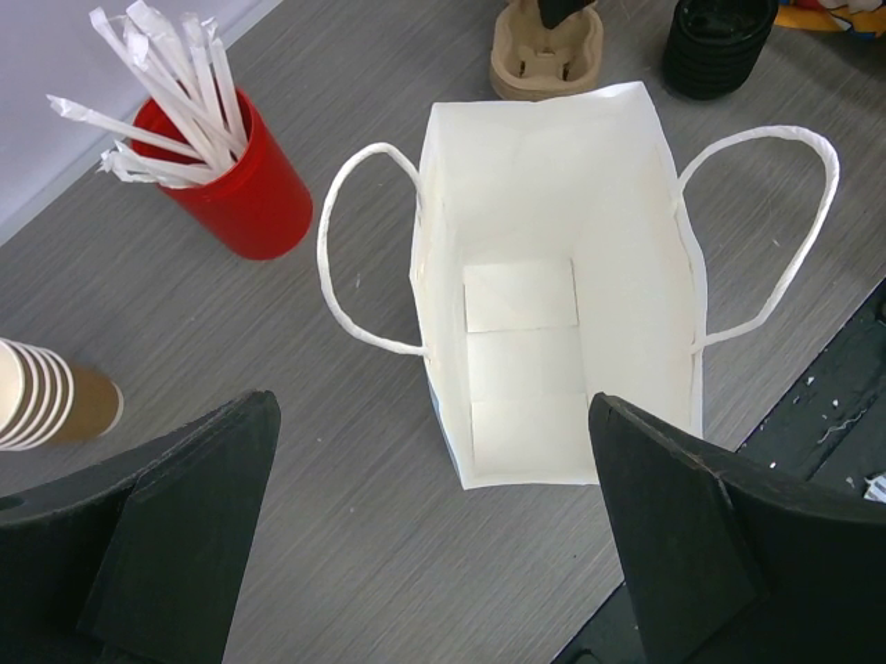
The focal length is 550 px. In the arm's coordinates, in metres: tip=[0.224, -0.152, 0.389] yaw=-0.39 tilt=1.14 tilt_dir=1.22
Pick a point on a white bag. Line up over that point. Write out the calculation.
White bag: pixel (558, 275)
Where the gripper would land: (455, 434)
Error right in the picture ≈ 0.089 m
Error up in the picture ≈ 0.175 m
Picture right, in the arm's axes = (cos(yaw), sin(yaw)) = (cos(-0.39), sin(-0.39)) = (0.925, -0.380)
Picture up, in the arm's axes = (-sin(yaw), cos(yaw)) = (0.380, 0.925)
Move = error right × picture right + error up × picture up = 0.089 × (0.925, -0.380) + 0.175 × (0.380, 0.925) = (0.149, 0.128) m
Target = tip + move = (0.224, -0.152) + (0.149, 0.128) = (0.373, -0.024) m
Length of the move = √(0.149² + 0.128²) = 0.196 m
Already lined up (within 0.02 m)? 0.196 ≥ 0.02, so no
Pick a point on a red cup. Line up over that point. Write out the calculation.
Red cup: pixel (256, 208)
Where the gripper would land: (455, 434)
Error right in the picture ≈ -0.184 m
Error up in the picture ≈ 0.214 m
Picture right, in the arm's axes = (cos(yaw), sin(yaw)) = (cos(-0.39), sin(-0.39)) = (0.925, -0.380)
Picture up, in the arm's axes = (-sin(yaw), cos(yaw)) = (0.380, 0.925)
Move = error right × picture right + error up × picture up = -0.184 × (0.925, -0.380) + 0.214 × (0.380, 0.925) = (-0.089, 0.268) m
Target = tip + move = (0.224, -0.152) + (-0.089, 0.268) = (0.135, 0.116) m
Length of the move = √((-0.089)² + 0.268²) = 0.282 m
Already lined up (within 0.02 m)? 0.282 ≥ 0.02, so no
